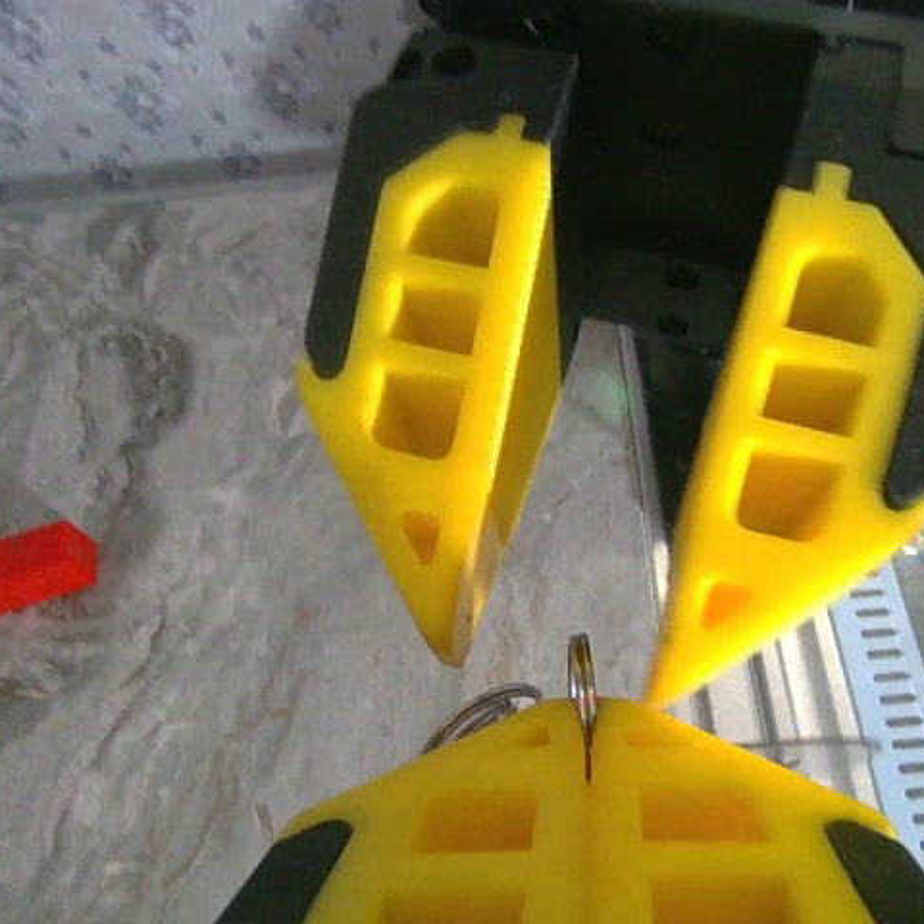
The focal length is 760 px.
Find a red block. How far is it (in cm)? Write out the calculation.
Location: (24, 568)
Endpoints: (11, 535), (30, 603)
Size in the image = √((30 - 11)² + (603 - 535)²) = 71 px
Physical size ≈ 3.9 cm
Depth = focal length × physical size / size in the image = 760 × 3.9 / 71 = 41.7 cm
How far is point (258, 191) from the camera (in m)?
0.60
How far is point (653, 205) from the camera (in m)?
0.12
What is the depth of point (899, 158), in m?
0.09
